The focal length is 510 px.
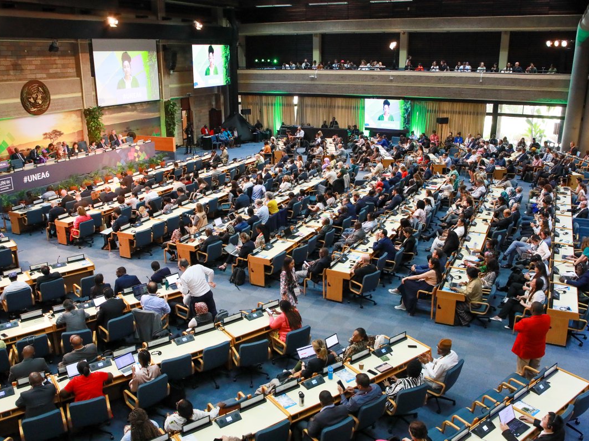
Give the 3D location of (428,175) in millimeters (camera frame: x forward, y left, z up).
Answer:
(18867, -4928, 1660)

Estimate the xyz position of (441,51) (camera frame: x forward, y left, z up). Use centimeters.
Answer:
(2874, -825, 951)

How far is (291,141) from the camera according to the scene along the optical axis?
2709 cm

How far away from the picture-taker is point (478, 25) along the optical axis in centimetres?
2594

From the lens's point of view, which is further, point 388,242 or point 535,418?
point 388,242

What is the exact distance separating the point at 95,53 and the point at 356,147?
41.9 feet

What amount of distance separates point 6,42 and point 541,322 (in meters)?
20.4

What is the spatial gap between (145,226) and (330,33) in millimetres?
21367

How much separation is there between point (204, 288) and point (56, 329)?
250 centimetres

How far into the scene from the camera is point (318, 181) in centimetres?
1831

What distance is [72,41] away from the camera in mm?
21671

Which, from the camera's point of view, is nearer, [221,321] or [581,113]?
[221,321]

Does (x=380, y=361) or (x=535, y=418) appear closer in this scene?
(x=535, y=418)

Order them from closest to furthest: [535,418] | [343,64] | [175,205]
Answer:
1. [535,418]
2. [175,205]
3. [343,64]

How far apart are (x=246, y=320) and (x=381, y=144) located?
1973 cm

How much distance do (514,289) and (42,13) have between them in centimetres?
2013

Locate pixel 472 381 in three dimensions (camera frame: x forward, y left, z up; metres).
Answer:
(8.18, -2.85, -2.58)

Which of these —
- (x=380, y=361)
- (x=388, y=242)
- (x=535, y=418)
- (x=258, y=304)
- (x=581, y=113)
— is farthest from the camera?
(x=581, y=113)

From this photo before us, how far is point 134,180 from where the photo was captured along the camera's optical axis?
1820 centimetres

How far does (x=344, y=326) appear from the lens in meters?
9.92

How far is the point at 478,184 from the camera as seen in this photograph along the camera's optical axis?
1677 cm

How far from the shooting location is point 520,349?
25.2 feet

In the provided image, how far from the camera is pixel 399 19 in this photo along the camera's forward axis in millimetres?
27582
